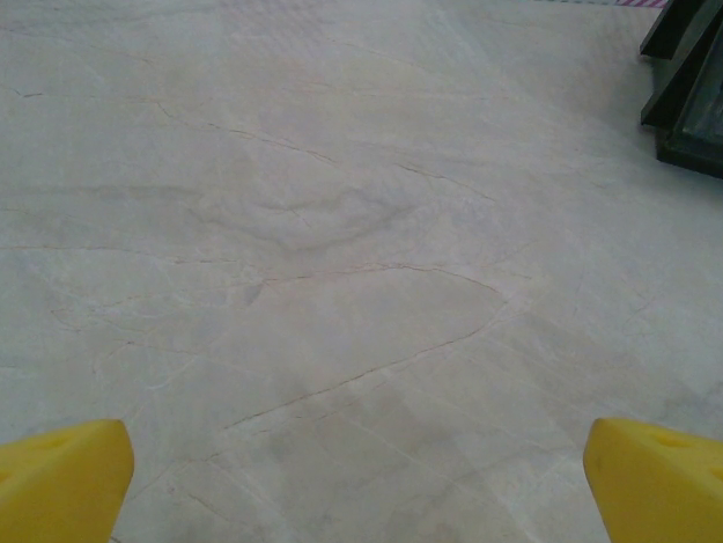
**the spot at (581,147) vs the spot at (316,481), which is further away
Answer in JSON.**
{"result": "spot at (581,147)"}

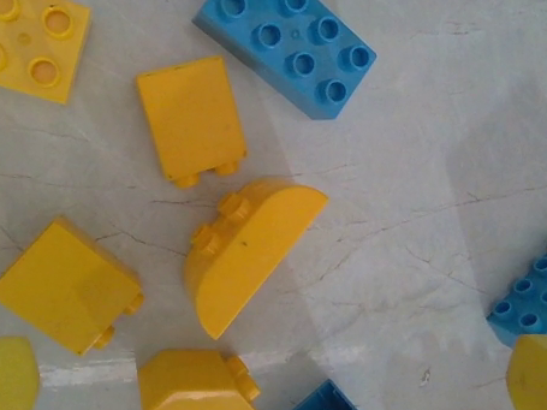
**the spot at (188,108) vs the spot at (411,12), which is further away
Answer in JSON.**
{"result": "spot at (411,12)"}

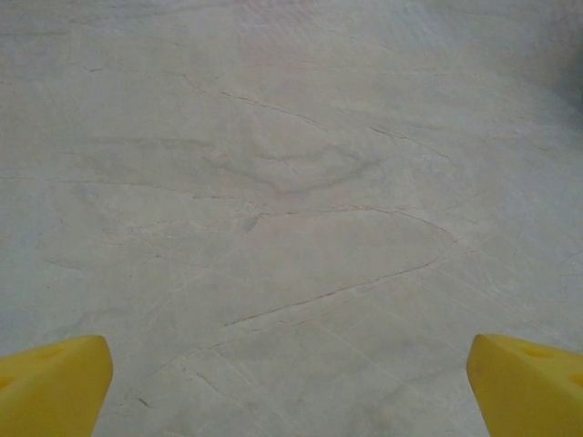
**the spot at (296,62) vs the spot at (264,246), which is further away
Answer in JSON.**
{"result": "spot at (296,62)"}

